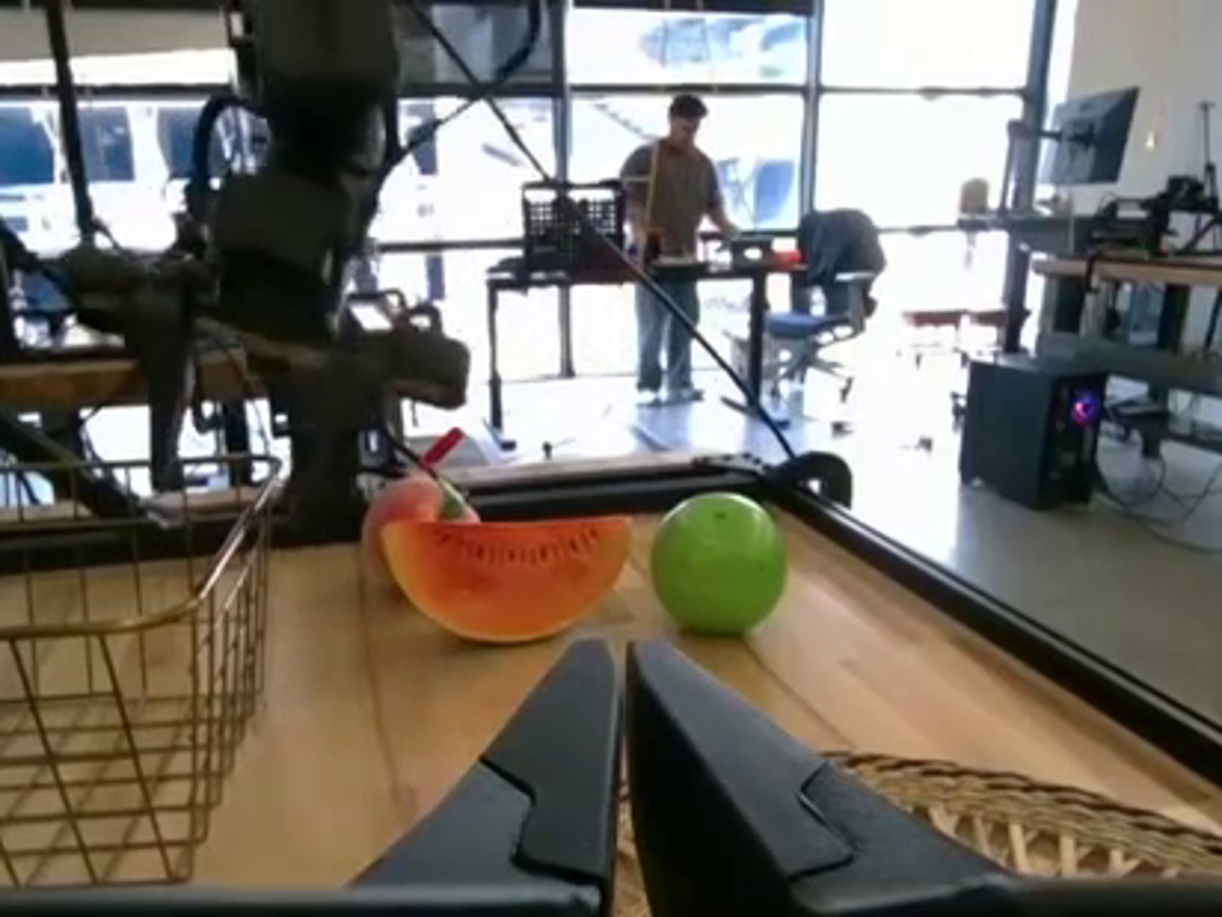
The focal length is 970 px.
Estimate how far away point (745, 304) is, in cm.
466.3
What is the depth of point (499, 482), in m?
0.83
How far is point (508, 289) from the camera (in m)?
4.49
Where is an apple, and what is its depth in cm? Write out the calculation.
Position in the image: (722, 559)
Edge pixels: (717, 494), (717, 633)
Size in pixels = 633 - 494 = 139 px
Actual size: about 8.1 cm
Distance from the camera = focal length * actual size / size in pixels = 970 * 8.1 / 139 = 56.5 cm
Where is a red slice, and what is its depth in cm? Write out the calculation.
Position in the image: (505, 574)
Edge pixels: (391, 572), (616, 583)
Size in pixels = sqrt((616 - 391)^2 + (583 - 572)^2) = 225 px
Actual size: about 13.1 cm
Distance from the camera = focal length * actual size / size in pixels = 970 * 13.1 / 225 = 56.5 cm
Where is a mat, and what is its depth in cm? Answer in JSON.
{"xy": [1027, 826], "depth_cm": 37.9}
